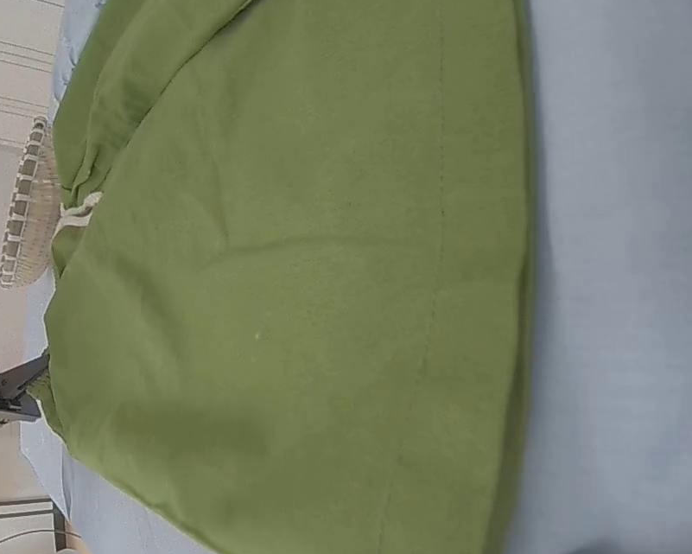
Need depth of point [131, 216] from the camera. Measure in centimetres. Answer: Seen from the camera, point [131, 216] lies at a depth of 23.8cm.
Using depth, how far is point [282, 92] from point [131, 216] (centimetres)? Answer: Point [131, 216] lies at a distance from point [282, 92] of about 12.3cm.
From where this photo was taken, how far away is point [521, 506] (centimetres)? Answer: Point [521, 506] appears at a camera distance of 7.8cm.
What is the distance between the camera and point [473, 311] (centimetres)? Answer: The distance between the lens and point [473, 311] is 9.4cm.
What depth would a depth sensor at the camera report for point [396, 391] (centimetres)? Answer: Judging by eye, point [396, 391] is 10.5cm from the camera.
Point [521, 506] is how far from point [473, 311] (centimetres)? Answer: The actual distance between point [473, 311] and point [521, 506] is close to 4.2cm.
